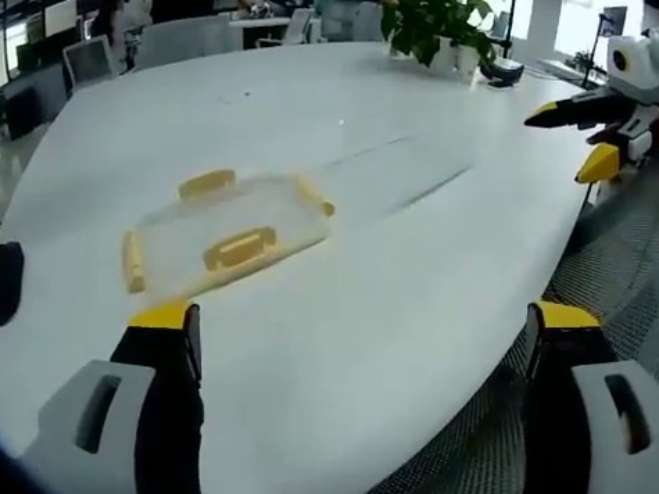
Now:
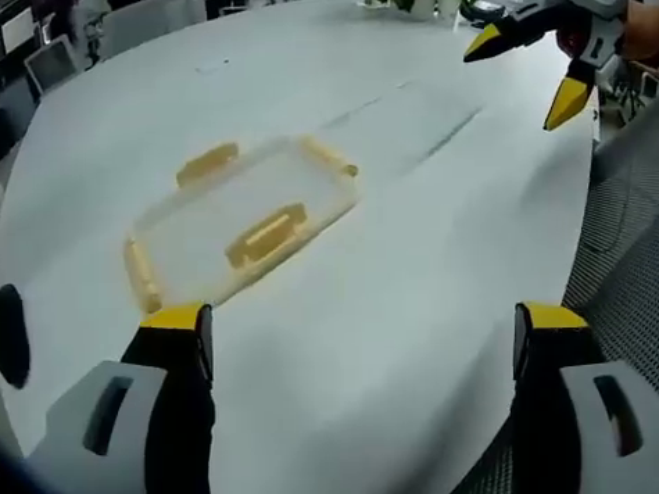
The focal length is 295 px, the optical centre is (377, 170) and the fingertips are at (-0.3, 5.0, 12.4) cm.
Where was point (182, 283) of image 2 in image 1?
[165, 274]
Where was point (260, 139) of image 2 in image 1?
[257, 170]
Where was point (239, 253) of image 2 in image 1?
[213, 258]
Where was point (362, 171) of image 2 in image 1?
[338, 211]
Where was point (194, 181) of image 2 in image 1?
[195, 196]
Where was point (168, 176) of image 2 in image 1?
[172, 188]
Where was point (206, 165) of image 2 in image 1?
[205, 185]
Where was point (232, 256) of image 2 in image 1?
[207, 259]
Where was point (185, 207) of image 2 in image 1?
[182, 215]
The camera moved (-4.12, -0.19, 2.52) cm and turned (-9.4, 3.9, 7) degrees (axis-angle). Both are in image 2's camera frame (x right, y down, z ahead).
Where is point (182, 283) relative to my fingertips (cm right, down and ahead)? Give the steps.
In image 1: (165, 274)
Lens distortion: too large to triangulate
Estimated depth: about 15.8 cm
Right of the camera: about -13.3 cm
Down from the camera: about 7.7 cm
From the fingertips = (right, down, depth) - fingertips = (-13.3, 7.7, 15.8) - (-0.3, 5.0, 12.4) = (-13.0, 2.7, 3.4) cm
Between the fingers? no
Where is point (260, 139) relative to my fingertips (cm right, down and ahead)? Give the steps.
In image 1: (257, 170)
Lens distortion: small
With the camera's turn undone = (257, 170) rotated by (9.4, -3.9, -7) degrees = (230, 137)
Parallax in x = 230 - 260 = -30 px
Pixels from centre = 230 - 377 = -147 px
Depth = (focal length * move right - pixels from centre * move ahead) / parallax = (295 * (-4.12) - (-147) * 2.52) / (-30) = (-1215.4 - (-370.44)) / (-30) = -844.96 / (-30) = 28.2 cm
Right of the camera: about -12.0 cm
Down from the camera: about -3.2 cm
From the fingertips = (right, down, depth) - fingertips = (-12.0, -3.2, 28.2) - (-0.3, 5.0, 12.4) = (-11.7, -8.2, 15.8) cm
Between the fingers? no
